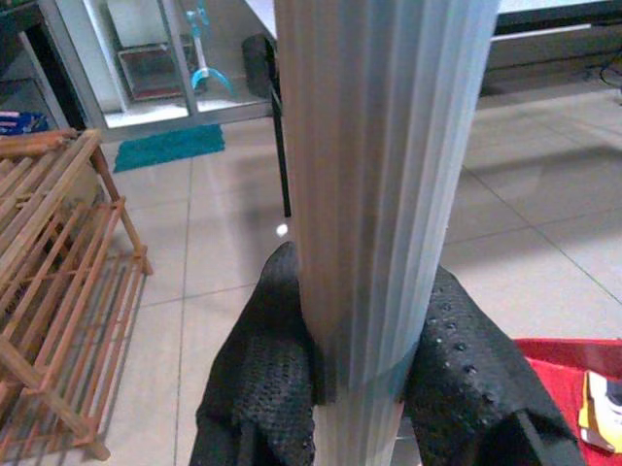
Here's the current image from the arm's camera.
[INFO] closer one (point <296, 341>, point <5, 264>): point <296, 341>
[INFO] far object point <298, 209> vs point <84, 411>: point <84, 411>
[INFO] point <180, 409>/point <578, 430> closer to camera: point <578, 430>
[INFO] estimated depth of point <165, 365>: 91.5 cm
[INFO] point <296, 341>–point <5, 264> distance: 66.0 cm
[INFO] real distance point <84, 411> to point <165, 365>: 17.9 cm
